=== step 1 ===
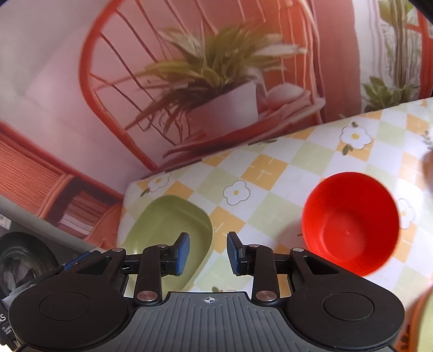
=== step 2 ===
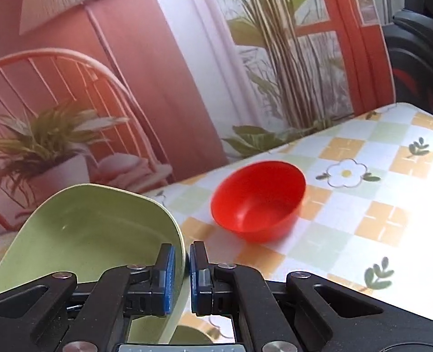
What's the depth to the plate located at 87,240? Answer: About 195 millimeters
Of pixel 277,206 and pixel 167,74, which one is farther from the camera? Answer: Pixel 167,74
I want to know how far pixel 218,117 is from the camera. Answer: About 650 millimeters
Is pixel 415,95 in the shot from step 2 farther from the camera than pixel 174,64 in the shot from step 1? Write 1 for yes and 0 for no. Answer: 1
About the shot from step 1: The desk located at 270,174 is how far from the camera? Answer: About 298 millimeters
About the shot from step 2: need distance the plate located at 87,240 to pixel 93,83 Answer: About 437 millimeters
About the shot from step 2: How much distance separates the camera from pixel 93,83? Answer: About 556 millimeters
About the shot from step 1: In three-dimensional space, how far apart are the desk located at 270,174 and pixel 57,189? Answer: About 463 millimeters
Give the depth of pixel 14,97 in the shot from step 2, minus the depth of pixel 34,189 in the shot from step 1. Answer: 170 millimeters
